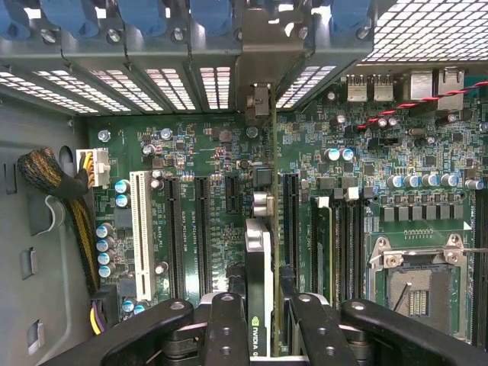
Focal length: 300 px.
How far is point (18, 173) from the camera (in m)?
0.144
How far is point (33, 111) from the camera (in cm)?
15.6
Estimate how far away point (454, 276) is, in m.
0.223
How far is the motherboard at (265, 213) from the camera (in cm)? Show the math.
Physical size: about 27.9 cm
Edges: (94, 209), (478, 219)
Size in the image = sqrt((478 - 94)^2 + (219 - 209)^2) = 384 px
Depth = focal length * physical size / size in the image = 300 * 27.9 / 384 = 21.8 cm
